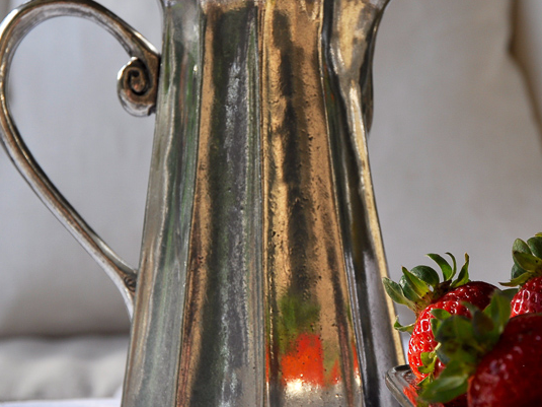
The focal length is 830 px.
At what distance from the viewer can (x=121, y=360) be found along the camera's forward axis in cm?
71

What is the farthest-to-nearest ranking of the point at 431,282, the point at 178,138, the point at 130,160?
the point at 130,160 → the point at 178,138 → the point at 431,282

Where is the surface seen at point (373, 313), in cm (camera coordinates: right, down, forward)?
(5, 5, 41)

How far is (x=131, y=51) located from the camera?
45 centimetres

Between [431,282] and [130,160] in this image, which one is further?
[130,160]

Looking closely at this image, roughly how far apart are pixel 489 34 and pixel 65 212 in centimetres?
59

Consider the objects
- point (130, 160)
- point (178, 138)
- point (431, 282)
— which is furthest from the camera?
point (130, 160)

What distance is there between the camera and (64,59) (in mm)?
893

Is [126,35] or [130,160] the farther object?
[130,160]

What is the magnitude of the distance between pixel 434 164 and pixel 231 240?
486 mm

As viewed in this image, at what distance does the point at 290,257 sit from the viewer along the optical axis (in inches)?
15.3

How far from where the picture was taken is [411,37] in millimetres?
876

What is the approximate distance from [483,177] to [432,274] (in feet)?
1.67

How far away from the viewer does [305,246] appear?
0.39 metres

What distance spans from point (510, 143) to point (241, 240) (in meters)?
0.54

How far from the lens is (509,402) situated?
9.3 inches

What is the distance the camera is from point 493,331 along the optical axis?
246mm

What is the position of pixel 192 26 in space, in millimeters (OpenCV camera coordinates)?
(-38, -87, 411)

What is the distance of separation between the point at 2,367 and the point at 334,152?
0.41 metres

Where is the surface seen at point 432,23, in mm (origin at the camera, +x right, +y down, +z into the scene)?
(172, -191, 877)

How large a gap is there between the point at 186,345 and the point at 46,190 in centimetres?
12

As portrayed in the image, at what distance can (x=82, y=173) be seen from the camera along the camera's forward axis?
2.86ft
